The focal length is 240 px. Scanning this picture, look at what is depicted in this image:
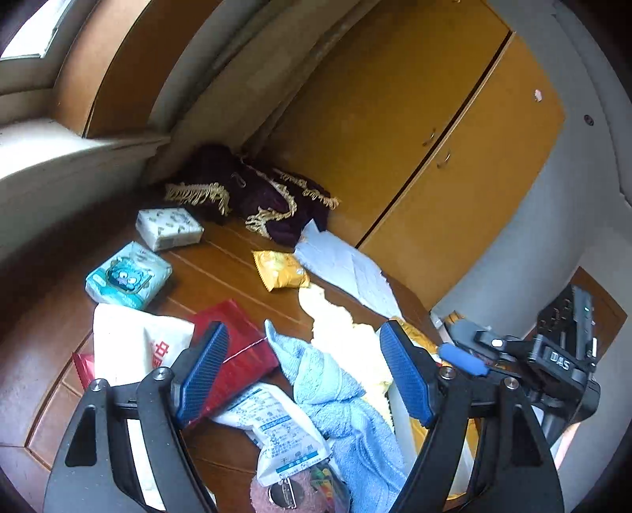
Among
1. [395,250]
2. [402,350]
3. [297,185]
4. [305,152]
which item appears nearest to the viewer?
[402,350]

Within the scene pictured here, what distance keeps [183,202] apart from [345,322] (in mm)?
288

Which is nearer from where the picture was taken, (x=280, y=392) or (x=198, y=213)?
(x=280, y=392)

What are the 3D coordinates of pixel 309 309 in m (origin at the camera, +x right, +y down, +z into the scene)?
(0.008, 0.068, 0.322)

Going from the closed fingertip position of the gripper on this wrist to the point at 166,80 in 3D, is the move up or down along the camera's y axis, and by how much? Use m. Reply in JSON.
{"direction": "up", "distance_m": 0.248}

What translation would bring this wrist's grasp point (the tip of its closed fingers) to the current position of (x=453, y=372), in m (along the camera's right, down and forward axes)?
(0.053, 0.005, -0.063)

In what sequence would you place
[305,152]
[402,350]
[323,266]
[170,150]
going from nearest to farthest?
[402,350], [170,150], [323,266], [305,152]

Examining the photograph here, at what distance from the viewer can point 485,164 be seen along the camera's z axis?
1.870ft

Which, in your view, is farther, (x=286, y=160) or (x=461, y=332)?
(x=286, y=160)

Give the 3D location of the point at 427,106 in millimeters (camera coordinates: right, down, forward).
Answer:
(352, -436, 528)

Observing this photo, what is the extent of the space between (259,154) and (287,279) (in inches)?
16.88

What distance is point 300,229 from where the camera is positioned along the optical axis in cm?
51.2

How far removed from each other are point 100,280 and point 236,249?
0.212 m

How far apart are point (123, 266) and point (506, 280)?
2208mm

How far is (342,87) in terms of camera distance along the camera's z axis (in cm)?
52.1

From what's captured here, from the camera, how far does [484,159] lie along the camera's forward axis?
0.564m

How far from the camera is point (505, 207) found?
0.640 meters

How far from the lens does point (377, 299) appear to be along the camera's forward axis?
517mm

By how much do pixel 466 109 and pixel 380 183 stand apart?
37.4cm

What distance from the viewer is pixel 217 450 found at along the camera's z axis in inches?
4.79

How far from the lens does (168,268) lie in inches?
8.06

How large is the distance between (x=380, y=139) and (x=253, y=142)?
1.113 ft

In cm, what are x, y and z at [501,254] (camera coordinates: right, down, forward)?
(145.4, -3.3, 136.3)

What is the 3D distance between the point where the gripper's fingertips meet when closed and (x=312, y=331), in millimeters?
180

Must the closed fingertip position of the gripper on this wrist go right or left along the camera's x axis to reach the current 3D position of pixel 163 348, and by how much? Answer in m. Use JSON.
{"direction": "left", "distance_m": 0.084}

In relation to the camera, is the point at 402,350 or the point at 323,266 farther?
the point at 323,266

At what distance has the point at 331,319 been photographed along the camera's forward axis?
0.274 meters
